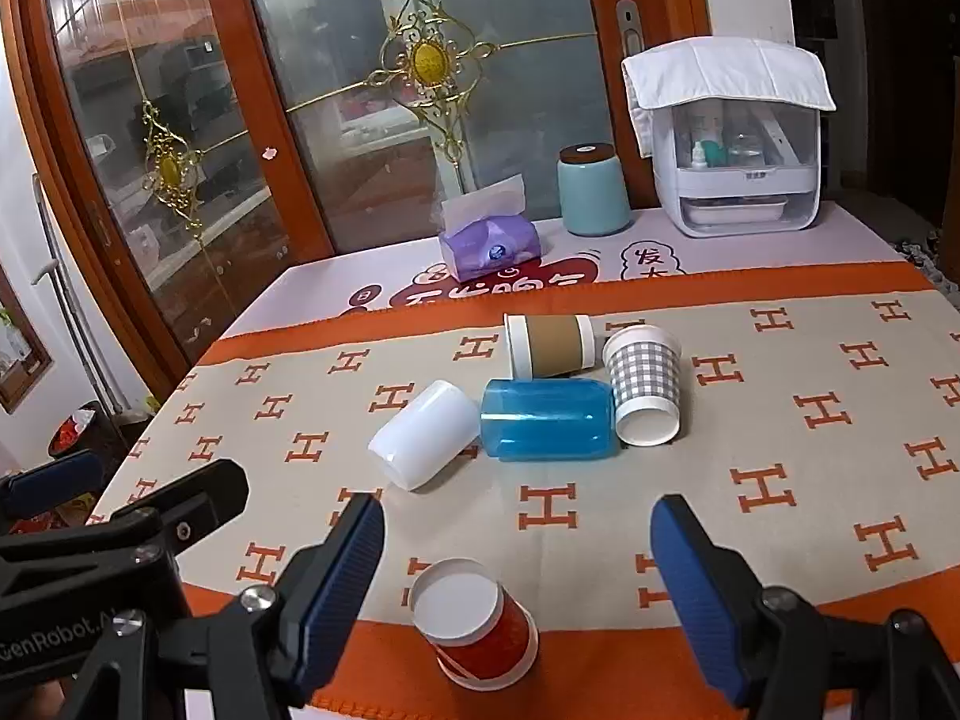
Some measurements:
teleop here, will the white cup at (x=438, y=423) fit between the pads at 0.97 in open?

no

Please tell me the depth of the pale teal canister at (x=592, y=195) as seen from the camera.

The pale teal canister at (x=592, y=195) sits about 70.5 cm away.

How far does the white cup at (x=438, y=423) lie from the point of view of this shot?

Close to 40.5 cm.

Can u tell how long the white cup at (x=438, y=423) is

around 9.5 cm

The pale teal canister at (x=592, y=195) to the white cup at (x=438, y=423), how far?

It's about 47.3 cm.

